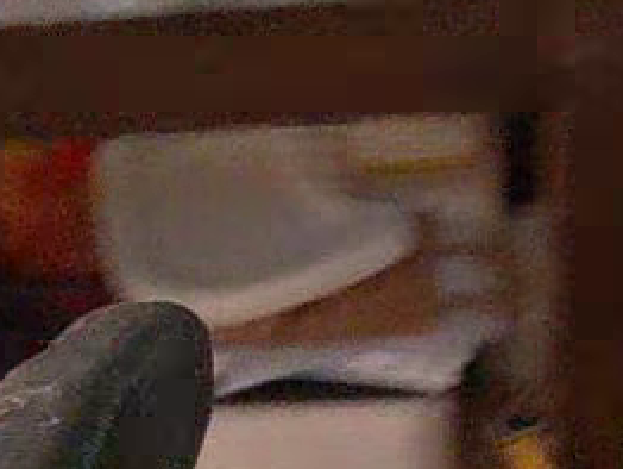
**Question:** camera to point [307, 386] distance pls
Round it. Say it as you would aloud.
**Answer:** ninety centimetres

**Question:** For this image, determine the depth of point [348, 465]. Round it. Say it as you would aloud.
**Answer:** ninety-four centimetres

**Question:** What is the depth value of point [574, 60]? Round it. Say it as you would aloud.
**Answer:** forty-three centimetres

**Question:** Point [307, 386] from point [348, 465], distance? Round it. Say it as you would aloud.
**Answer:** ten centimetres

